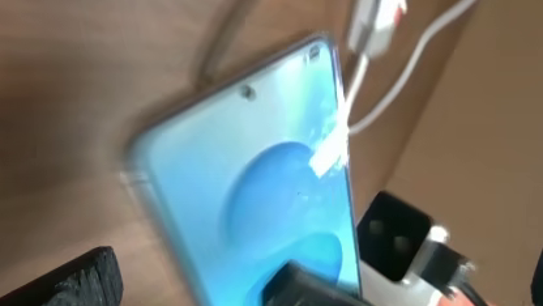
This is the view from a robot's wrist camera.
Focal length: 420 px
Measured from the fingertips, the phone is 4.6 cm away.
